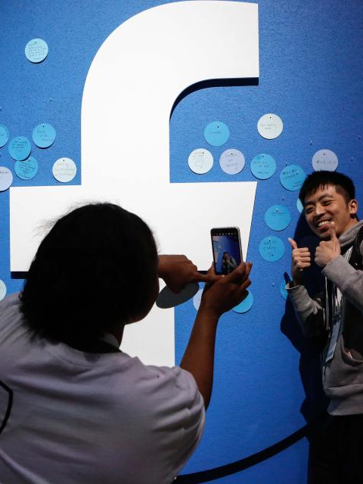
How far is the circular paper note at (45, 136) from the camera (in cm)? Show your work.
Edges: (44, 123), (44, 148)
Physical size ≈ 10.7 cm
Size in the image = 148 - 123 = 25 px
Focal length ≈ 490 px
Distance from the camera = focal length × physical size / size in the image = 490 × 10.7 / 25 = 209.7 cm
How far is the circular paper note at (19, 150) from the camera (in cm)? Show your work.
Edges: (19, 136), (19, 161)
Physical size ≈ 10.4 cm
Size in the image = 161 - 136 = 25 px
Distance from the camera = focal length × physical size / size in the image = 490 × 10.4 / 25 = 203.8 cm
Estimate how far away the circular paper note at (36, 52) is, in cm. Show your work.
Edges: (36, 38), (36, 63)
Physical size ≈ 10.6 cm
Size in the image = 63 - 38 = 25 px
Distance from the camera = focal length × physical size / size in the image = 490 × 10.6 / 25 = 207.8 cm
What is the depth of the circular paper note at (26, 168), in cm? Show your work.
Edges: (14, 168), (38, 168)
Physical size ≈ 10.2 cm
Size in the image = 38 - 14 = 24 px
Distance from the camera = focal length × physical size / size in the image = 490 × 10.2 / 24 = 208.2 cm
